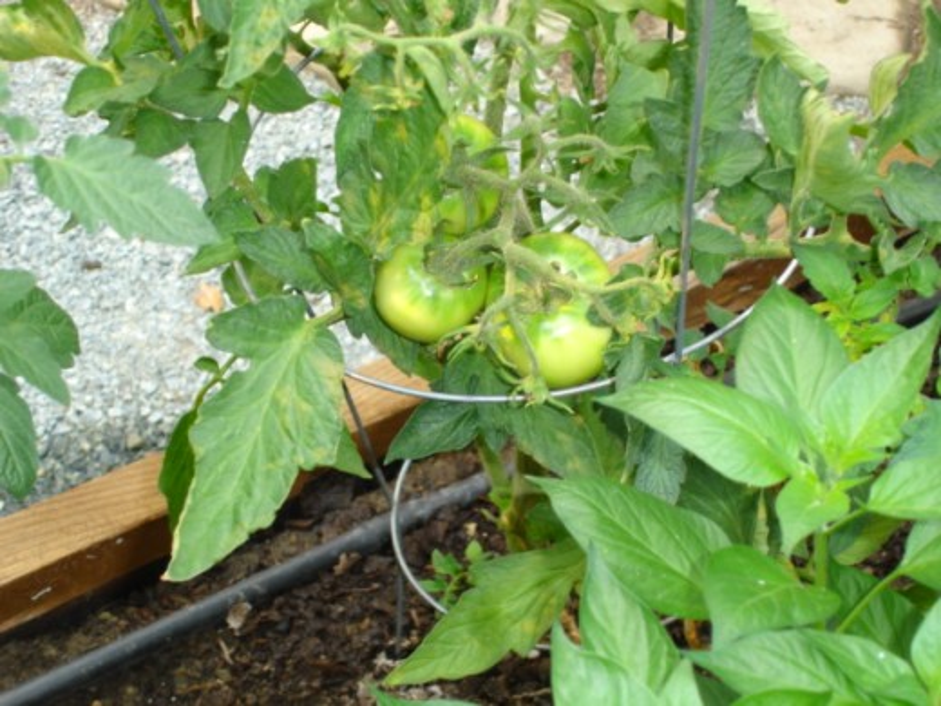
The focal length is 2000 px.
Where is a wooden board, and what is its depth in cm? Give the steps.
Position in the image: (136, 505)
Edge pixels: (0, 576), (782, 234)
Size in pixels = sqrt((782 - 0)^2 + (576 - 234)^2) = 854 px
Real size ≈ 57.0 cm
Depth = focal length * real size / size in pixels = 2000 * 57.0 / 854 = 133.5 cm
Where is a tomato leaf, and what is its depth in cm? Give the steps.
Position in the image: (257, 428)
Edge pixels: (181, 580), (304, 308)
Size in pixels = sqrt((304 - 181)^2 + (580 - 308)^2) = 299 px
Real size ≈ 14.5 cm
Depth = focal length * real size / size in pixels = 2000 * 14.5 / 299 = 97.0 cm
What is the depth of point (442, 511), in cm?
141.9
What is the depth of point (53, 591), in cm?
133.0
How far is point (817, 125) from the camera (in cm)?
96.4
